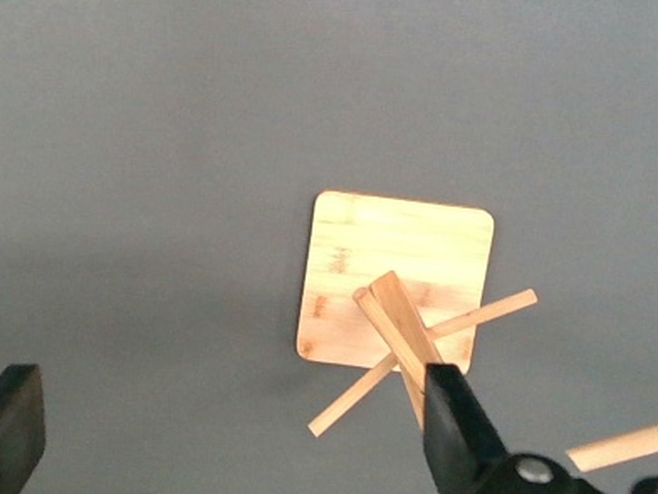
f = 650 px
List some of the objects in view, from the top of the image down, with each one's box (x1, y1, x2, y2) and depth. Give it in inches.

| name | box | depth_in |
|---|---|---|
| square wooden board | [297, 192, 494, 373] | 22.8 |
| wooden stick | [369, 272, 443, 428] | 21.5 |
| wooden stick | [352, 286, 425, 388] | 14.2 |
| wooden stick | [309, 289, 537, 437] | 19.5 |

